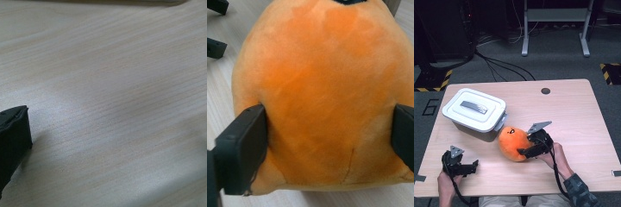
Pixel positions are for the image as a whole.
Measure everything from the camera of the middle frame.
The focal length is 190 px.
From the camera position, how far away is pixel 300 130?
3.24 inches

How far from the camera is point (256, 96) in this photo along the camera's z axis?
8.5 cm

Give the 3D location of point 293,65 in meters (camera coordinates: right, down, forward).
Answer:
(-0.007, -0.016, 0.079)

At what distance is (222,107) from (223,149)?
166 mm

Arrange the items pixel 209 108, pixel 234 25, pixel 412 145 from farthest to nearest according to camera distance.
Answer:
pixel 234 25, pixel 209 108, pixel 412 145

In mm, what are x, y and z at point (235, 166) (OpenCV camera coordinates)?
(-24, 21, 62)

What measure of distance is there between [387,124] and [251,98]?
64mm

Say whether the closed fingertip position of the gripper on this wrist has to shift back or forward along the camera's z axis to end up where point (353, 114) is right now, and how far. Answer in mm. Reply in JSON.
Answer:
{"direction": "back", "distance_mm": 31}

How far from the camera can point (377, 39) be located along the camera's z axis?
0.08 metres

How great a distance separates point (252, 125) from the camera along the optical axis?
0.07 meters

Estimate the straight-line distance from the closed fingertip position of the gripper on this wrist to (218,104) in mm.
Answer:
153

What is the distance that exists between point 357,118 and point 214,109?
181 mm

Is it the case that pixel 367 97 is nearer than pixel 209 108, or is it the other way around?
pixel 367 97

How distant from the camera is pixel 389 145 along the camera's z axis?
3.50 inches

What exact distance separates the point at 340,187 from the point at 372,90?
2.16 inches

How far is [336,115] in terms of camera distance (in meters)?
0.08

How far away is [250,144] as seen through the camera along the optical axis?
0.07m

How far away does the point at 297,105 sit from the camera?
80mm

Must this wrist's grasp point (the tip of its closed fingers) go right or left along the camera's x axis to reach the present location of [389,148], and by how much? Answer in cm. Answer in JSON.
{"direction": "right", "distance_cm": 2.7}

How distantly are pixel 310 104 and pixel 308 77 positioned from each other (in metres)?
0.01

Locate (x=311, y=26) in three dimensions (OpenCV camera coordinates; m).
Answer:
(0.001, -0.032, 0.078)

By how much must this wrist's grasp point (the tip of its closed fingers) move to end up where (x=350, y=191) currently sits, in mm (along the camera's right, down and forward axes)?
(22, 64, 38)

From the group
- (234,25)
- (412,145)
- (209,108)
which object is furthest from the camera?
(234,25)

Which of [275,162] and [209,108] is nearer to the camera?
[275,162]

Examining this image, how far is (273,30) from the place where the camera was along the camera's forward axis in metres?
0.08
